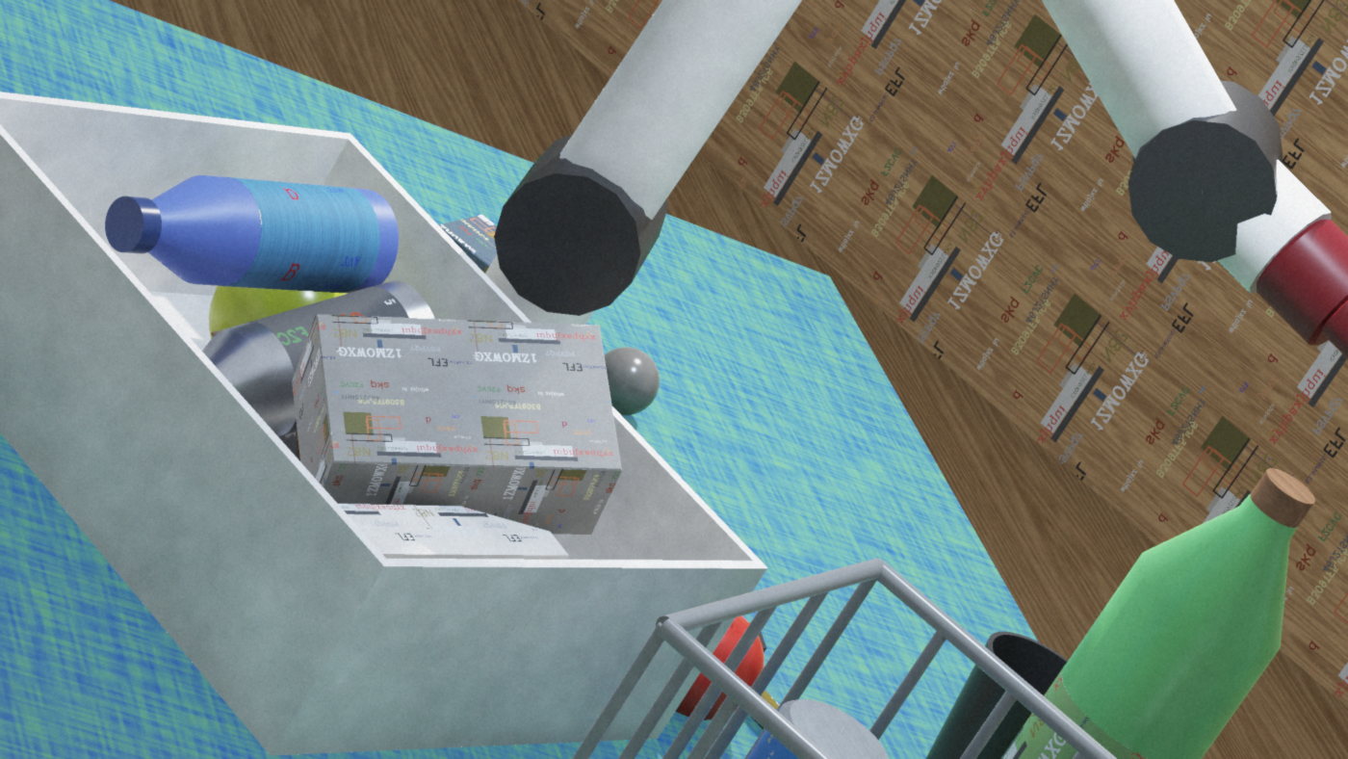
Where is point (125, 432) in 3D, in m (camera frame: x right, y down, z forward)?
(-0.279, 0.027, 2.165)

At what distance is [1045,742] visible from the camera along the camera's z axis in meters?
2.263

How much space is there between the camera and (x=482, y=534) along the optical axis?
2206 millimetres

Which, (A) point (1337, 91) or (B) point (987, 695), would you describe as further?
(A) point (1337, 91)

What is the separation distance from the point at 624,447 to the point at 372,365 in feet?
0.635

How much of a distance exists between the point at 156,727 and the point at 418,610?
140 mm

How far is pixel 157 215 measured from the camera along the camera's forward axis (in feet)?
7.369

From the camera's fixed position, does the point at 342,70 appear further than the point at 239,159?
Yes

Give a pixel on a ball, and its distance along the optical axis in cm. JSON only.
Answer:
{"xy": [631, 379], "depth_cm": 263.9}

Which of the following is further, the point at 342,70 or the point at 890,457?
the point at 342,70

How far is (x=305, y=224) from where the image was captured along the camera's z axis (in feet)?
7.577

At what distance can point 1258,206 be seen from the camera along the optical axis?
243.2 cm

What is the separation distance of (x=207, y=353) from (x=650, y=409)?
0.481 metres

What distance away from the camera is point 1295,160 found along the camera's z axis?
218.54 inches

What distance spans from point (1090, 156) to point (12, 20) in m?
3.174

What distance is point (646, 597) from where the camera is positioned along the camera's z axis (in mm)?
2221

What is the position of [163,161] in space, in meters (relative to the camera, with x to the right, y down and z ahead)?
(-0.286, -0.122, 2.389)

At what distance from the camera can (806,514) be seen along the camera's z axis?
8.825ft
